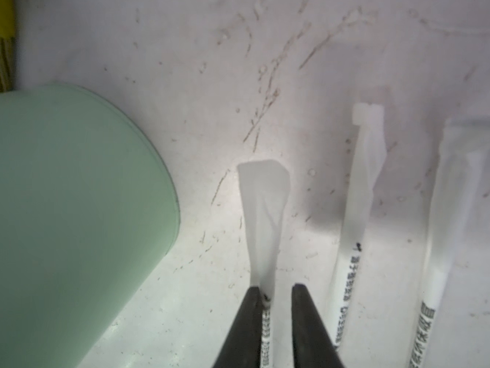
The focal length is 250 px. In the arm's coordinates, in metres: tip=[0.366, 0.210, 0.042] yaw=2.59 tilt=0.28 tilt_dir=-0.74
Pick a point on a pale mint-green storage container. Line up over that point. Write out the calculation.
Pale mint-green storage container: pixel (52, 205)
Going straight down, the gripper lands at: (291, 249)
Offset right in the picture ~ -0.070 m
Offset up in the picture ~ 0.039 m
Picture right, in the arm's axes = (cos(yaw), sin(yaw)) = (cos(2.59), sin(2.59)) = (-0.852, 0.524)
Picture up, in the arm's axes = (-sin(yaw), cos(yaw)) = (-0.524, -0.852)
Move = offset right * picture right + offset up * picture up = -0.070 * (-0.852, 0.524) + 0.039 * (-0.524, -0.852) = (0.039, -0.070) m
Target = tip + move = (0.366, 0.210) + (0.039, -0.070) = (0.405, 0.140) m
Distance to move = sqrt(0.039**2 + (-0.070)**2) = 0.080 m
Lined up before the move (within 0.02 m)? 0.080 >= 0.02, so no
